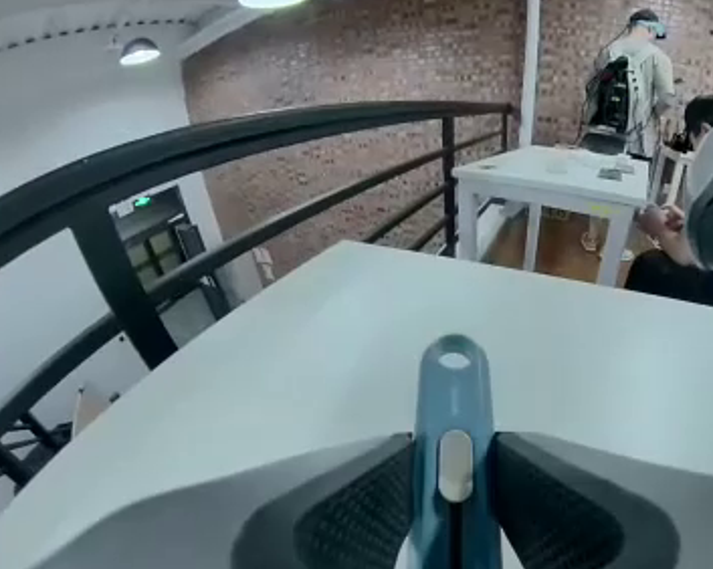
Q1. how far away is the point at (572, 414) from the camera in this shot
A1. 18.1 cm

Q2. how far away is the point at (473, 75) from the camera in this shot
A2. 238.2 cm

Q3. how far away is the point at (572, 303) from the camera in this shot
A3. 28.2 cm

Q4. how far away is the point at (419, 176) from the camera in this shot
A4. 326.9 cm

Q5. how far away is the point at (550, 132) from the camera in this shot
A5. 218.2 cm

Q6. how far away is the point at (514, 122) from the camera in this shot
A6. 237.4 cm

